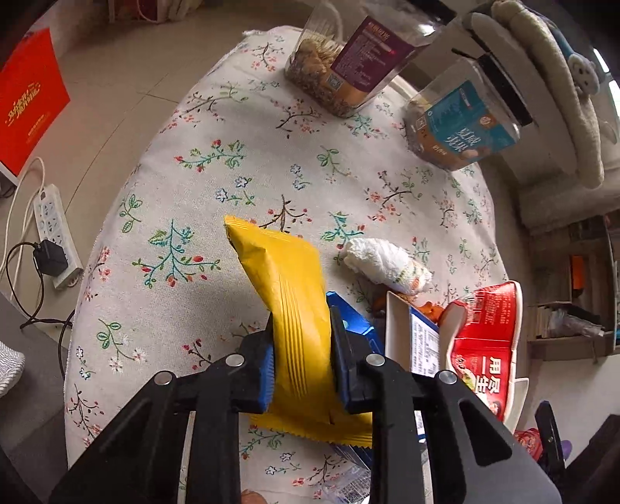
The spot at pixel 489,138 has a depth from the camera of 182 mm.
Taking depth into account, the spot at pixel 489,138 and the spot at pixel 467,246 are 142 mm apart.
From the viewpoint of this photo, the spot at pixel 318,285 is 109 mm away.
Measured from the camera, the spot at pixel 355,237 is 193 mm away.
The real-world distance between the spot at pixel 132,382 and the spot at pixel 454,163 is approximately 393 mm.
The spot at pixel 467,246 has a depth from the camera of 259 mm.
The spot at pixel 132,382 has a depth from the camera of 110 mm.
